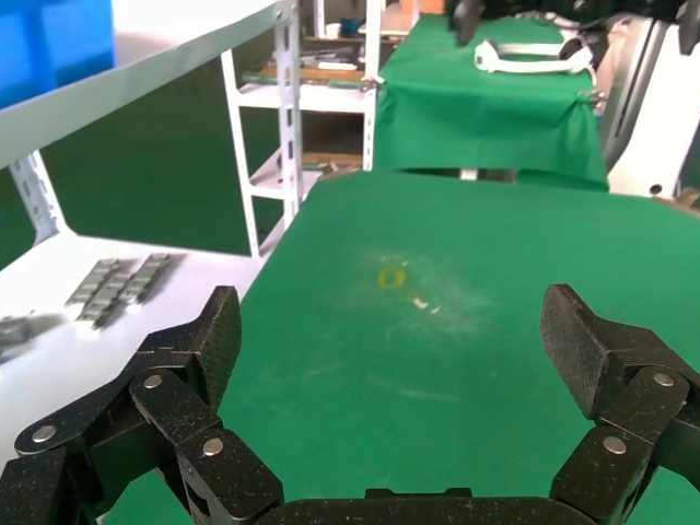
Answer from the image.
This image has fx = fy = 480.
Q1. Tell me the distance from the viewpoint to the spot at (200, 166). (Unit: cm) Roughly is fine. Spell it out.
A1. Two hundred eighty-six centimetres

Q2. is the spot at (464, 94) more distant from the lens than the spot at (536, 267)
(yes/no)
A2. Yes

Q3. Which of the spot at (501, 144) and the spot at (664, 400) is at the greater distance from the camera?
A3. The spot at (501, 144)

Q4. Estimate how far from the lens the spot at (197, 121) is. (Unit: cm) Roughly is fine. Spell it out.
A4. Three hundred forty-five centimetres

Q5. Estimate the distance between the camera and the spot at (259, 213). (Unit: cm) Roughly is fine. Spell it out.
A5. Two hundred twenty-one centimetres

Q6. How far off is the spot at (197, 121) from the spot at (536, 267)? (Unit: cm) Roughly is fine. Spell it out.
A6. Three hundred thirty-one centimetres

